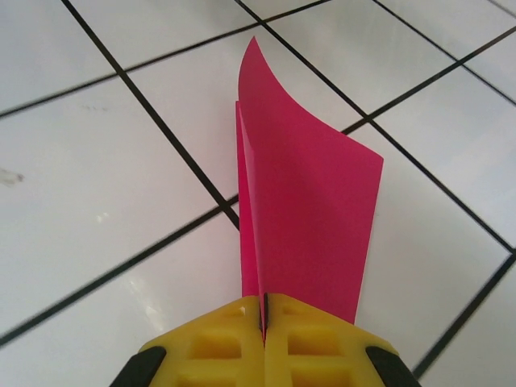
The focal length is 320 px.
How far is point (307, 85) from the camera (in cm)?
18.9
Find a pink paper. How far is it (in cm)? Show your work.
Pixel: (309, 181)
Opposite edges: (239, 170), (376, 192)
Span in pixels = √((376 - 239)² + (192 - 170)²) = 139 px
True span ≈ 6.9 cm
Distance = focal length × true span / span in pixels = 320 × 6.9 / 139 = 15.9 cm
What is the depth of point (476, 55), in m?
0.228
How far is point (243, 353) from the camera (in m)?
0.062
